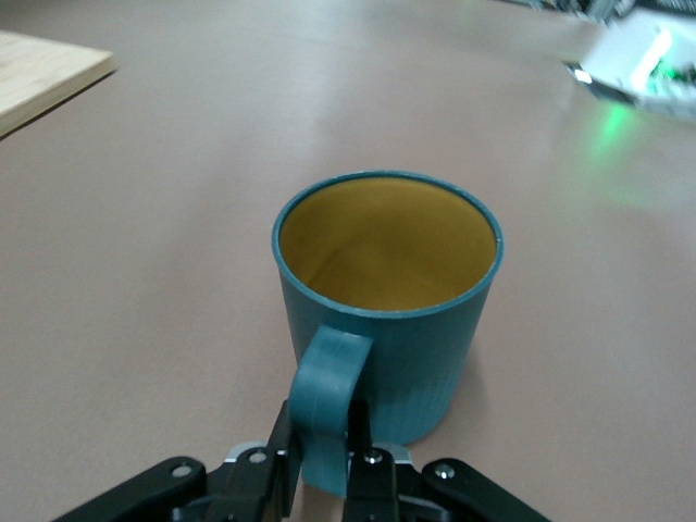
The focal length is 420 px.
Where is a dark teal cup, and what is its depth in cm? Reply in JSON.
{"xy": [387, 255], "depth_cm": 18.7}
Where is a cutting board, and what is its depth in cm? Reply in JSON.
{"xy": [41, 71], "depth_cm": 40.0}
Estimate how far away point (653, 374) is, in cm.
24.3
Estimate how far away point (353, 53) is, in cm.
65.2
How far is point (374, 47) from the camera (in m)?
0.695
